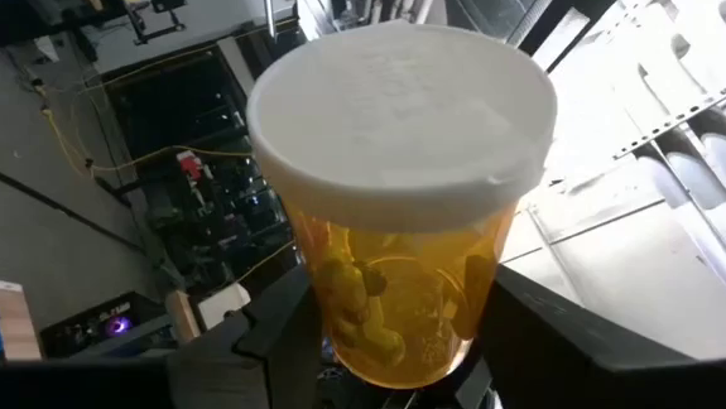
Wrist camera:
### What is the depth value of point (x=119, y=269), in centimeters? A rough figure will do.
about 359 centimeters

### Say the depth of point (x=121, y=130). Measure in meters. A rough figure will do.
about 4.69 meters

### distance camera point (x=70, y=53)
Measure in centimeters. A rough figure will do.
about 443 centimeters

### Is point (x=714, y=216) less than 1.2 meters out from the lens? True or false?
false

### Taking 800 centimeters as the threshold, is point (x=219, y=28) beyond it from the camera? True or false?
false

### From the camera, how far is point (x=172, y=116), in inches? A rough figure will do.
about 186 inches

